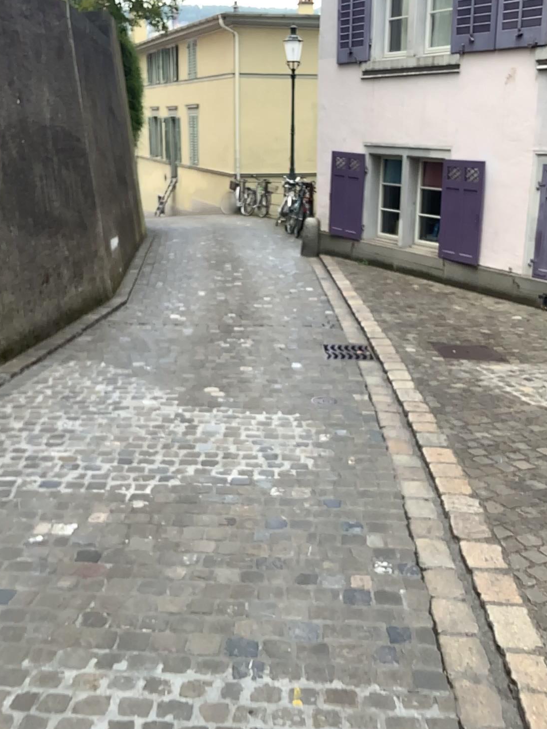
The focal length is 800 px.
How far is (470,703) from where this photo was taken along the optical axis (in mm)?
2312

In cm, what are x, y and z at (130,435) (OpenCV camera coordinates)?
(-77, 38, 432)

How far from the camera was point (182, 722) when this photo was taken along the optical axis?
2190 millimetres

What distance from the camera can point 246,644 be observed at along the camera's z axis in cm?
255

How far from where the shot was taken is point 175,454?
13.4ft

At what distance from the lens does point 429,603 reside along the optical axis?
2.82 metres

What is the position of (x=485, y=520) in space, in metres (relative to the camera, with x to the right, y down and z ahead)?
(0.89, 0.66, 3.37)

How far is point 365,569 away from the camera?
303 centimetres

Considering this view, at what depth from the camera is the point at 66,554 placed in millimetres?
3033

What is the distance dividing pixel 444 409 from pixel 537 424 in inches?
21.1

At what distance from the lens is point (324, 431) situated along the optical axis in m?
4.48

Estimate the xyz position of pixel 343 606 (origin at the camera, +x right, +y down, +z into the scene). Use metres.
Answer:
(0.24, 0.83, 2.78)

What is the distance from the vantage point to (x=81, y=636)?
2544mm
